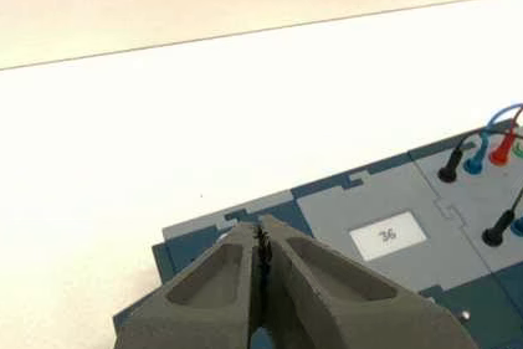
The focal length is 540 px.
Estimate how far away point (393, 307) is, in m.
0.09
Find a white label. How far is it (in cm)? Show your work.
Location: (388, 235)
Endpoints: (357, 246), (419, 225)
Size in the image = √((419 - 357)² + (246 - 225)²) = 65 px
Physical size ≈ 4.8 cm
Depth = focal length × physical size / size in the image = 540 × 4.8 / 65 = 39.9 cm
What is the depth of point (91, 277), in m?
0.46
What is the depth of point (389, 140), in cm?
53.6
